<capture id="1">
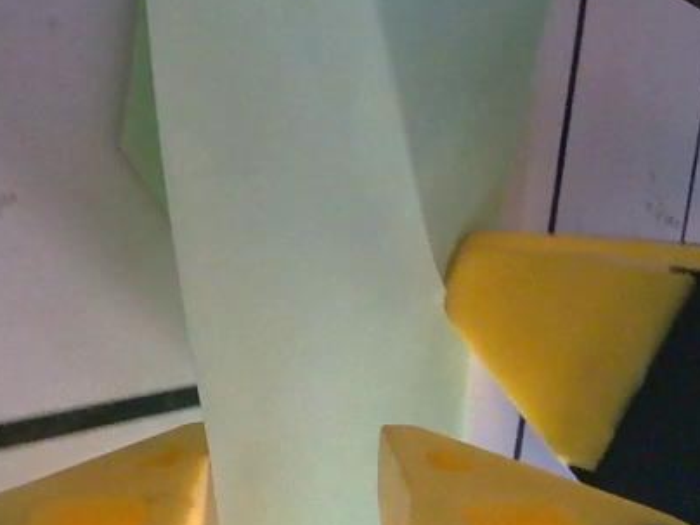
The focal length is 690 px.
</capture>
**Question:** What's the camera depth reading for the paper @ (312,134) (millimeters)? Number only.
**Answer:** 117

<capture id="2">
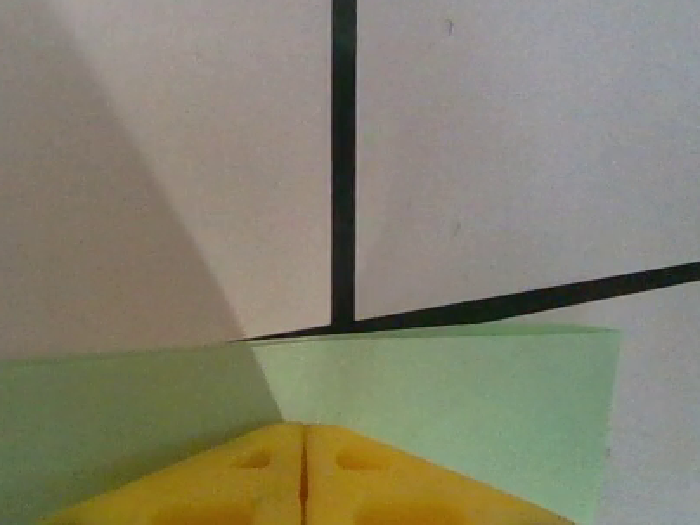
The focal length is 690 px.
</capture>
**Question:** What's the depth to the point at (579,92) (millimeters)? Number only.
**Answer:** 116

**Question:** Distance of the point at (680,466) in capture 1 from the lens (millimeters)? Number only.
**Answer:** 104

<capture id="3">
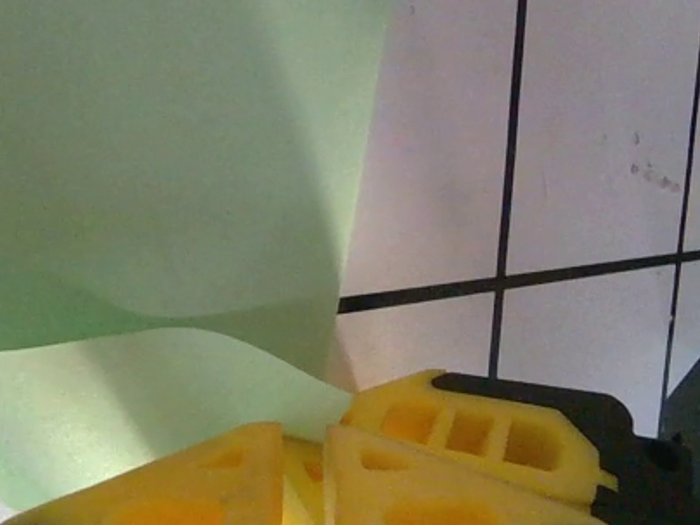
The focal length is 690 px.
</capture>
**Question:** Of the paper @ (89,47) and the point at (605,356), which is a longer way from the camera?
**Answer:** point at (605,356)

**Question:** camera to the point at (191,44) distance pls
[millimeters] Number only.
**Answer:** 122

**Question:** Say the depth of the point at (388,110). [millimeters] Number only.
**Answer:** 156

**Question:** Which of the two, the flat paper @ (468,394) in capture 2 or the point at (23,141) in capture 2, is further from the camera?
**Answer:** flat paper @ (468,394) in capture 2

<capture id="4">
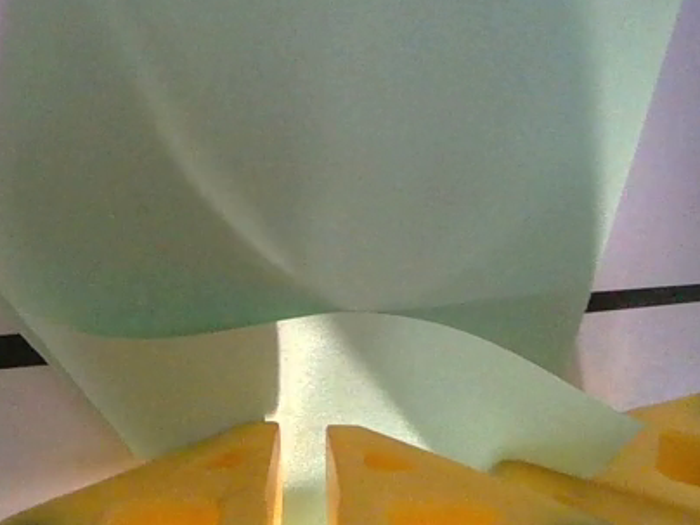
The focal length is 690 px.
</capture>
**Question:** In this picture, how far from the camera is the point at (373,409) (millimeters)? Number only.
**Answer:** 106

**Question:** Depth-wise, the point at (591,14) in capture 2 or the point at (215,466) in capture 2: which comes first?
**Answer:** point at (215,466) in capture 2

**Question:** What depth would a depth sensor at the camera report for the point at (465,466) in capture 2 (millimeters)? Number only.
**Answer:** 116

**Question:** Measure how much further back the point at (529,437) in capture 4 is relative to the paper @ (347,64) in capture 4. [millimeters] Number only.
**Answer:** 29

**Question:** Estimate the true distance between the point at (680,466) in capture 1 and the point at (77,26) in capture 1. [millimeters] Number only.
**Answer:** 103

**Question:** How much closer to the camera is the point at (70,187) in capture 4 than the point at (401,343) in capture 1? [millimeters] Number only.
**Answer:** 74

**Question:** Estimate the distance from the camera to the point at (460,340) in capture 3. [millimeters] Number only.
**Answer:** 186

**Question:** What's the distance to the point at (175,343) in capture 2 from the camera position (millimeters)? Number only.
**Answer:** 83

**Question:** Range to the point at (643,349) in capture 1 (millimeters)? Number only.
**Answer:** 104

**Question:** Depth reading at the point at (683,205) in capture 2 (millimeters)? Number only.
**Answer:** 138

